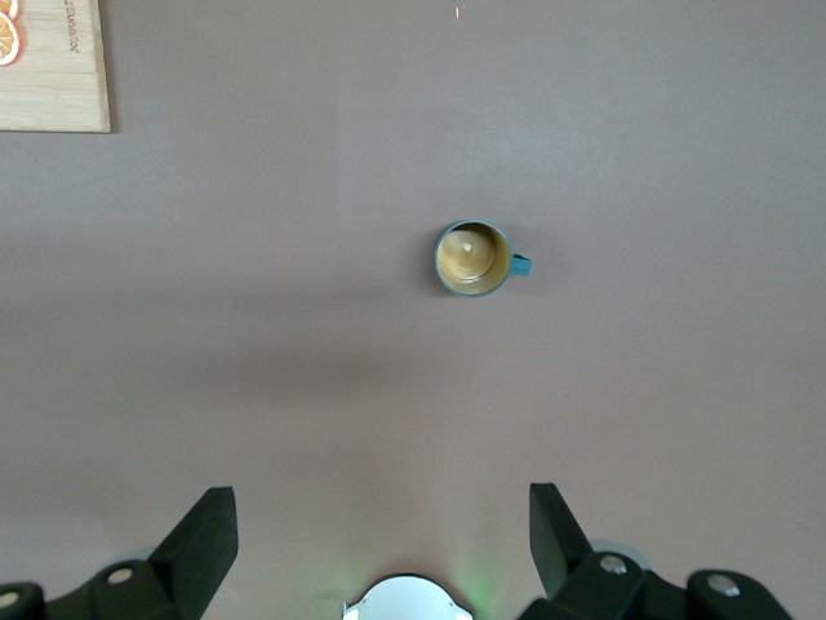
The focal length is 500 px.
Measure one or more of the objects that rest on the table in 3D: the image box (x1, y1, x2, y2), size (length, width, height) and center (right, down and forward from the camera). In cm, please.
blue mug: [435, 220, 532, 297]; [10.3, 9.2, 3.7]; [7.7, -5.8, 60.4] cm

